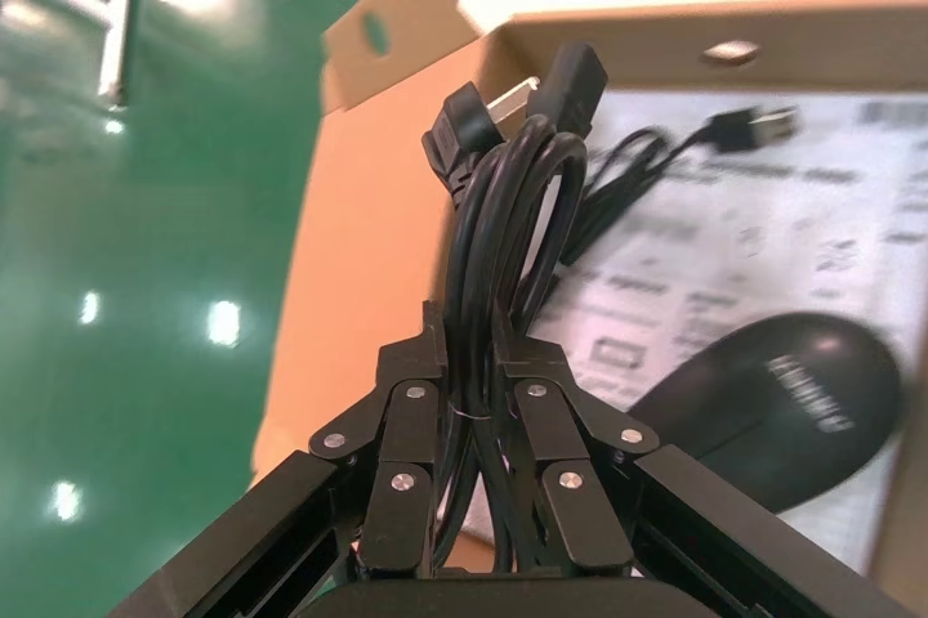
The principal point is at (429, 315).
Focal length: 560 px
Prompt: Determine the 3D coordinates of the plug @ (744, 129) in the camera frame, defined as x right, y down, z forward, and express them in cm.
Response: (13.2, -7.8, 23.3)

